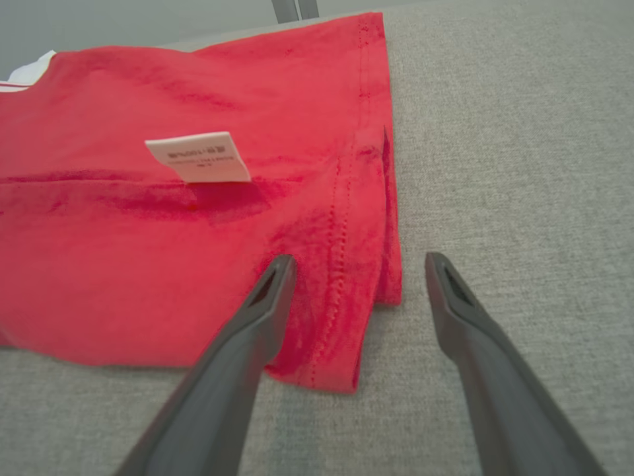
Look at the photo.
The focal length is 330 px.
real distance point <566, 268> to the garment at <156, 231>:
6.5 inches
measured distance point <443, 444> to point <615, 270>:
3.4 inches
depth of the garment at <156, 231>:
5.9 inches
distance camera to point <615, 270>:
4.1 inches
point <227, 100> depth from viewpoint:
7.9 inches
